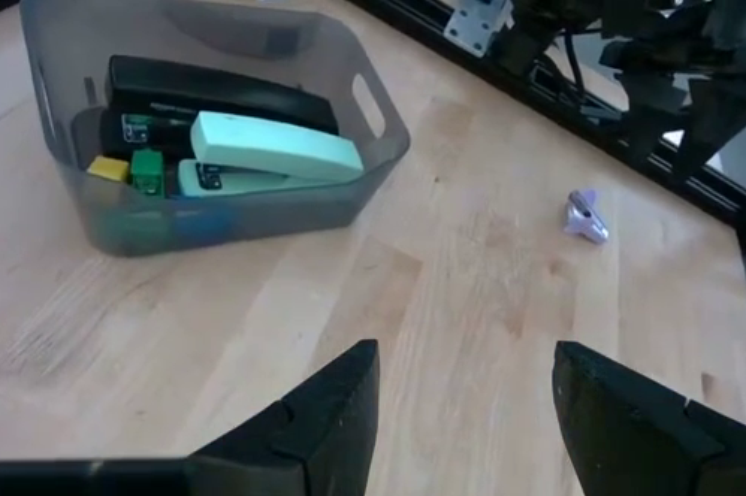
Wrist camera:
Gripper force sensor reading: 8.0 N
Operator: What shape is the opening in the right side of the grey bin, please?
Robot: An elongated oval
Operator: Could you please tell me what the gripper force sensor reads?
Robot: 8.0 N
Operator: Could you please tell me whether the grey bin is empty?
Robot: No, the grey bin has several items in it.
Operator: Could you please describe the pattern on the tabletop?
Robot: The tabletop has a light wood grain pattern made up of joined planks.
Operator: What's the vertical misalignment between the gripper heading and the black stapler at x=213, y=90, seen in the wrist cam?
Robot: up by 5.9 cm
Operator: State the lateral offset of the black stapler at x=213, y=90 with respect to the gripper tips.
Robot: left by 13.9 cm
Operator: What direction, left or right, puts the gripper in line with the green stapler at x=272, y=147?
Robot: left
